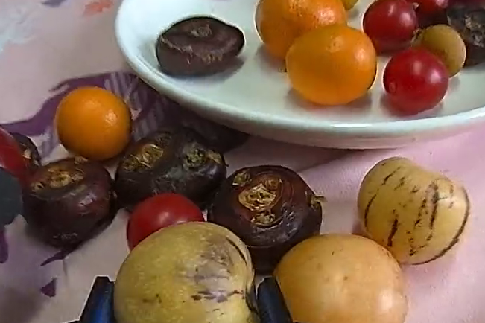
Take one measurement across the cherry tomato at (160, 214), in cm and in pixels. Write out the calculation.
True size ≈ 2.5 cm
Opposite edges: (126, 227), (193, 202)
Apparent size = √((193 - 126)² + (227 - 202)²) = 72 px
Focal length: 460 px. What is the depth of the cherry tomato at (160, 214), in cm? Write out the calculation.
Distance = focal length × true size / apparent size = 460 × 2.5 / 72 = 16.0 cm
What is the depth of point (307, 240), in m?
0.14
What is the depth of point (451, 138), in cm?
18.7
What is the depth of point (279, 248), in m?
0.15
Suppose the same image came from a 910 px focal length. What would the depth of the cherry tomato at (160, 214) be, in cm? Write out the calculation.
Distance = focal length × true size / apparent size = 910 × 2.5 / 72 = 31.6 cm
